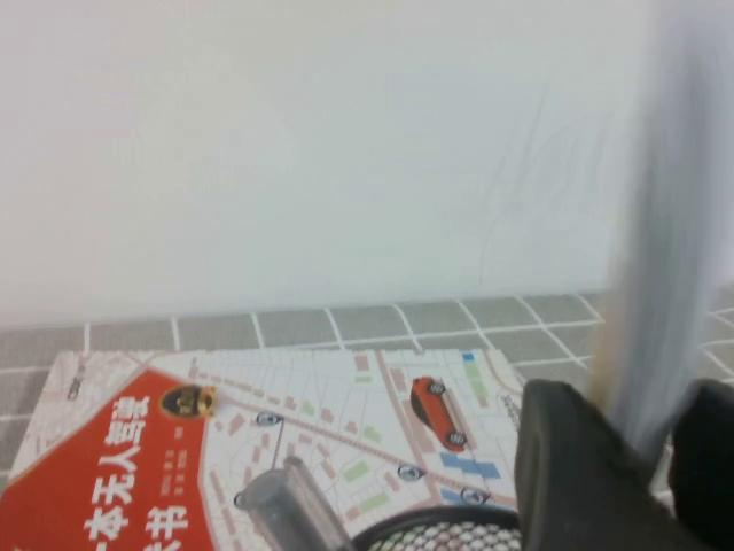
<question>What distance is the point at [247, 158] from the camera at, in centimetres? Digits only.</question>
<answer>39.5</answer>
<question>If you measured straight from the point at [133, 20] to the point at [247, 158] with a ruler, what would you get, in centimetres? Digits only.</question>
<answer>9.1</answer>
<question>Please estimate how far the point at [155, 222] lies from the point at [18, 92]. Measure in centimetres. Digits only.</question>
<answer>9.4</answer>
